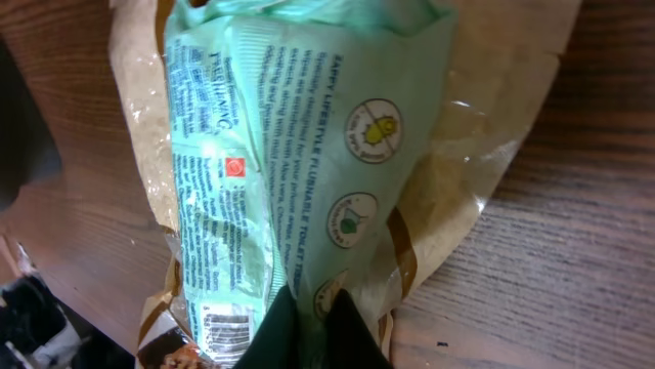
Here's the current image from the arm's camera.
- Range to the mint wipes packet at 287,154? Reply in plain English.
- Its depth is about 2.8 inches.
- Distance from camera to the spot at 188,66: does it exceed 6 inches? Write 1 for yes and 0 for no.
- 0
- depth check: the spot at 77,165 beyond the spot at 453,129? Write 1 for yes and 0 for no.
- 1
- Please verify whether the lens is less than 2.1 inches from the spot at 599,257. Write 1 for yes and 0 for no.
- 0
